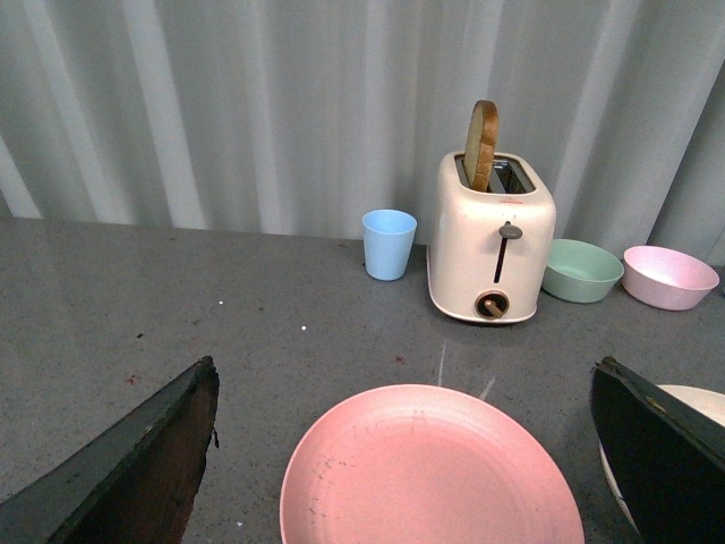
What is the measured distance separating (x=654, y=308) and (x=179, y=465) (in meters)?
0.697

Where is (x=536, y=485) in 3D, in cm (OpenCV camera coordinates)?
(14.6, 17.3, 37.6)

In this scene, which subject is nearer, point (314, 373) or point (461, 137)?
point (314, 373)

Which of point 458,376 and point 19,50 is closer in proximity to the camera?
point 458,376

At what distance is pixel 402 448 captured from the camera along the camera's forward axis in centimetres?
41.7

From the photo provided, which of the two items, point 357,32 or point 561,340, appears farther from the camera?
point 357,32

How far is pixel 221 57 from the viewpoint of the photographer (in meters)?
0.654

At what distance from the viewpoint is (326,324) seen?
57.0cm

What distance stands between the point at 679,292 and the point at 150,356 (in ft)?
2.220

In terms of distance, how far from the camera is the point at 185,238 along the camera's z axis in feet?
2.516

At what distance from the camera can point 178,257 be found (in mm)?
707

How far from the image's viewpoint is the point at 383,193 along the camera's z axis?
0.726 metres

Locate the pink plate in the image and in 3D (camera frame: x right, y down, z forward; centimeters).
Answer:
(431, 477), at (6.0, 17.4, 39.3)

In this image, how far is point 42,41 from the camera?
2.054ft

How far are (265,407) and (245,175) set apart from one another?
43.3cm

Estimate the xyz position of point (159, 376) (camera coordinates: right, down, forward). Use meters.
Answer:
(-0.218, 0.106, 0.483)

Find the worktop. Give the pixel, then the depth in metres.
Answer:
[137, 319], 0.567 metres

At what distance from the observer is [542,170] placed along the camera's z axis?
696mm

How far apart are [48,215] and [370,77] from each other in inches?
25.06

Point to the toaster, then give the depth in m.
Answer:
(493, 238), 0.498 m
